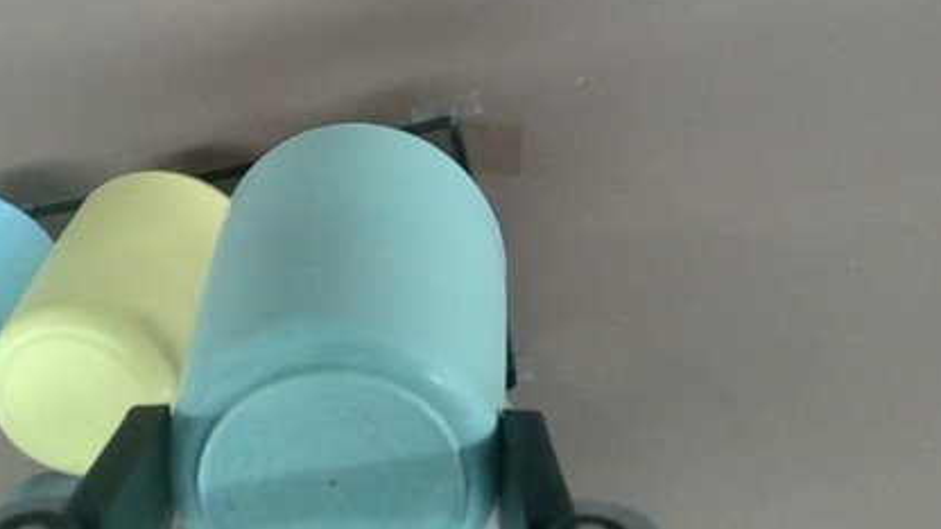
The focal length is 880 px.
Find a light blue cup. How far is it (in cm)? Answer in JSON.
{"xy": [340, 403], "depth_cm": 13.5}
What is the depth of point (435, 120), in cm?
38.1
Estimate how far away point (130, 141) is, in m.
0.39
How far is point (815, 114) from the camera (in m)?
0.37
